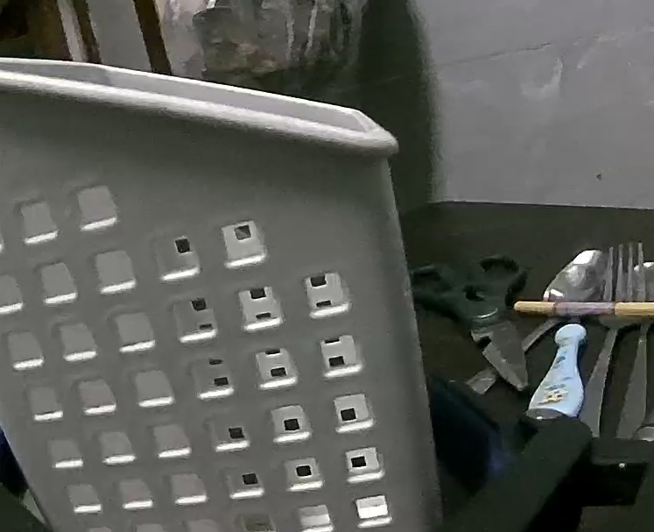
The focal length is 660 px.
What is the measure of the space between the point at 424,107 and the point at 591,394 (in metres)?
0.511

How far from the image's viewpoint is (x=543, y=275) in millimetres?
429

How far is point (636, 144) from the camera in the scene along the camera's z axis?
1.664ft

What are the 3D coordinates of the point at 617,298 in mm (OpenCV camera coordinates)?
(159, 19, 335)

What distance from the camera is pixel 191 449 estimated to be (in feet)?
0.352

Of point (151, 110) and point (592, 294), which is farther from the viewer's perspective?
point (592, 294)

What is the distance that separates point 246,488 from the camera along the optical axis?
0.110 metres

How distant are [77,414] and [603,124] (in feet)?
1.744

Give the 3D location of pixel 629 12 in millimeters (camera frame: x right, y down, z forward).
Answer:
(249, -196, 464)

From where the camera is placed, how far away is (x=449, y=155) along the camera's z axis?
27.92 inches

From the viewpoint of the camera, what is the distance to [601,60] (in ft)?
1.658

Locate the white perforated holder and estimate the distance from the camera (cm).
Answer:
(177, 322), 10.2 cm

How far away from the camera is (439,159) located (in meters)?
0.724

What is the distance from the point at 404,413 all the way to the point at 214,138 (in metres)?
0.054

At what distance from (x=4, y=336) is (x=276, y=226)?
0.049m

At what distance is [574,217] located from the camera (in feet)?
1.796

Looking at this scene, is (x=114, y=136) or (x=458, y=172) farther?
(x=458, y=172)

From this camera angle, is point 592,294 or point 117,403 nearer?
point 117,403
